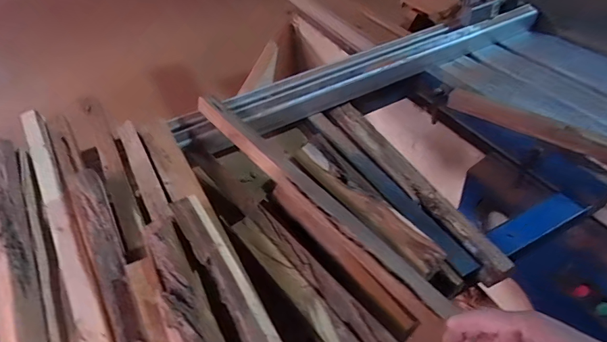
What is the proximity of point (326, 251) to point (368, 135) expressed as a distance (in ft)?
1.085

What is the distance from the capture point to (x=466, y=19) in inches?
42.19

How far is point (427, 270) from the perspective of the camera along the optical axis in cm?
60.1

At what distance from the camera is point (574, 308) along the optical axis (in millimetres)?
878

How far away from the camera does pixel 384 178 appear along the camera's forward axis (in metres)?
0.795

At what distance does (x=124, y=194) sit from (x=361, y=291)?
0.443 meters

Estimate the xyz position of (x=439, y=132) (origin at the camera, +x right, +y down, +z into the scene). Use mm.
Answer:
(410, -115, 1185)

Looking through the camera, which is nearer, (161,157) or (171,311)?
(171,311)

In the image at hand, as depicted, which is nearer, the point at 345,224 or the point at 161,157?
the point at 345,224

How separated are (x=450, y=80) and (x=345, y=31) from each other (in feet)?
1.971

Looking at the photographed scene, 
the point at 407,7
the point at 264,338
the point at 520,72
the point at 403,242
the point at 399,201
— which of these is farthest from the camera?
the point at 407,7

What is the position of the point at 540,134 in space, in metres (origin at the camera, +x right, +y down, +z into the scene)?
(0.489, -0.075, 0.814)

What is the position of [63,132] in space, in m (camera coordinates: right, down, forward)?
(-0.513, -0.082, 0.844)

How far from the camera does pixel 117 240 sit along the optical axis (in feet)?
2.047

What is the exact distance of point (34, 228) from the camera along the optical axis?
2.231 feet

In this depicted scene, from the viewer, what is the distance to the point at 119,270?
593 mm

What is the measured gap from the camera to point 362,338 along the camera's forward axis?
53.4cm

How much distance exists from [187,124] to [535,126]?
74.4 centimetres

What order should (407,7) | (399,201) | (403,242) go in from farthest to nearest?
(407,7), (399,201), (403,242)

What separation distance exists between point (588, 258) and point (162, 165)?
886mm

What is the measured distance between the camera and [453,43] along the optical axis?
3.483 feet

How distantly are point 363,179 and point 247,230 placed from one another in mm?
251

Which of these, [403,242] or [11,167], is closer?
[403,242]
